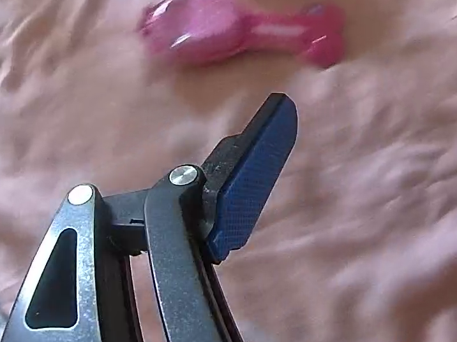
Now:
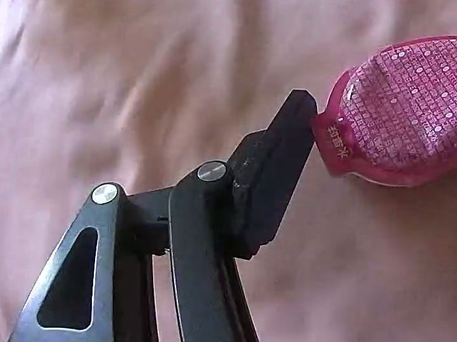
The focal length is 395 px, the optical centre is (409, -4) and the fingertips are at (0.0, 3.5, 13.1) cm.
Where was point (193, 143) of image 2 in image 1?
[41, 64]
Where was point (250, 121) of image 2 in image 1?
[76, 57]
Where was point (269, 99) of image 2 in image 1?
[91, 46]
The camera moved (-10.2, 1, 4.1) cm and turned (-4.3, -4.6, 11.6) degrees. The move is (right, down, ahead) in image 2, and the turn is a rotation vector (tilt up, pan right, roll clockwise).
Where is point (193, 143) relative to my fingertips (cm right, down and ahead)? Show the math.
In image 1: (41, 64)
Lens distortion: too large to triangulate
Depth ~ 12.1 cm
Right of the camera ~ -7.9 cm
Down from the camera ~ 5.4 cm
From the fingertips = (right, down, depth) - fingertips = (-7.9, 5.4, 12.1) - (0.0, 3.5, 13.1) = (-7.9, 1.9, -1.0) cm
Between the fingers? no
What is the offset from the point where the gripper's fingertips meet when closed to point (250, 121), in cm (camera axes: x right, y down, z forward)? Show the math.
In image 1: (76, 57)
Lens distortion: too large to triangulate
Depth ~ 12.7 cm
Right of the camera ~ -5.6 cm
Down from the camera ~ 4.5 cm
From the fingertips = (right, down, depth) - fingertips = (-5.6, 4.5, 12.7) - (0.0, 3.5, 13.1) = (-5.6, 1.0, -0.4) cm
Between the fingers? no
